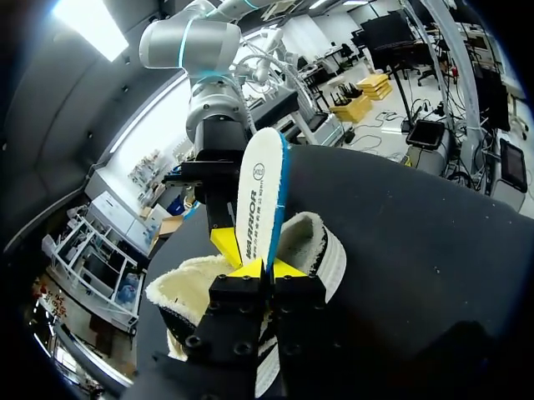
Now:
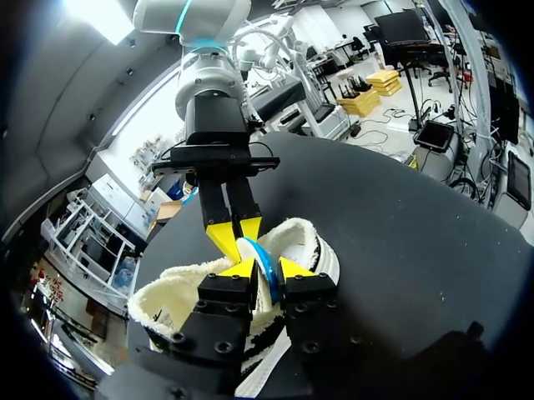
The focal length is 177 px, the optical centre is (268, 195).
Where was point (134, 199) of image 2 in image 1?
[134, 216]
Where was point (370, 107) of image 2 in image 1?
[363, 112]
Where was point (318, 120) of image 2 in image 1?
[312, 129]
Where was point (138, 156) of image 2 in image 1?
[137, 173]
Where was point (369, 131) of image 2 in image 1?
[363, 136]
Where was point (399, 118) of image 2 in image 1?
[391, 121]
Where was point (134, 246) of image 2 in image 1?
[136, 262]
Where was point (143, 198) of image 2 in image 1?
[143, 215]
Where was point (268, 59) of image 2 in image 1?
[260, 72]
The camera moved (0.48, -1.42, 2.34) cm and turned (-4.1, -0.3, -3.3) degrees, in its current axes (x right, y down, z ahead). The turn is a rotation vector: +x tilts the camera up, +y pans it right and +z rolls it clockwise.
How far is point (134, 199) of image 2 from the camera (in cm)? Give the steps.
Match in image 1: (134, 216)
Lens distortion: too large to triangulate
Depth ≈ 336.3 cm
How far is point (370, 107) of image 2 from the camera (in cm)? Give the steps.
Match in image 1: (363, 112)
Lens distortion: too large to triangulate
Depth ≈ 166.3 cm
